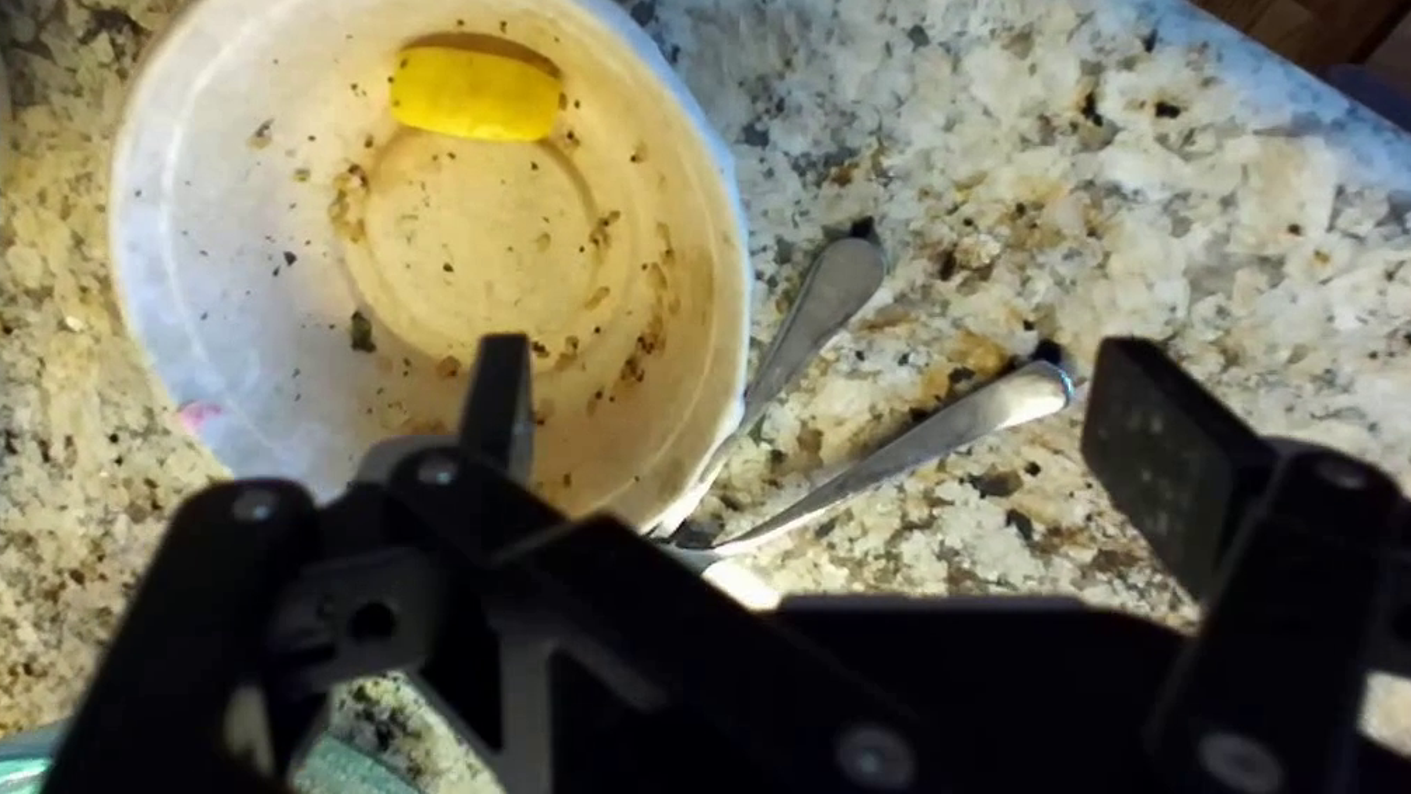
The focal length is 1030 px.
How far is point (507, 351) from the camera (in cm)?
14.9
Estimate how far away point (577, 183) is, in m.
0.340
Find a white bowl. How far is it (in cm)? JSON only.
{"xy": [307, 216], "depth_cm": 36.5}
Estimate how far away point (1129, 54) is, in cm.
29.0
